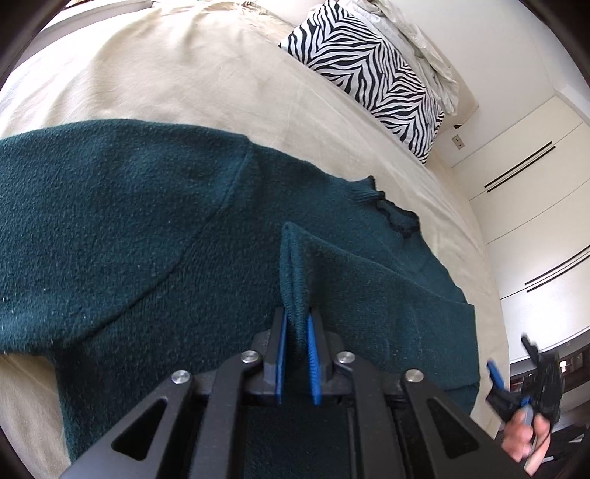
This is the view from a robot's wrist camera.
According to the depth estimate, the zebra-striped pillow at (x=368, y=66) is 43 centimeters from the camera.
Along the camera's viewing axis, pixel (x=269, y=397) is 7 centimeters out.
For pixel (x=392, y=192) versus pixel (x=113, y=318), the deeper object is pixel (x=392, y=192).
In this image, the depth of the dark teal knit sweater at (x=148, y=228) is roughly 9 centimeters.
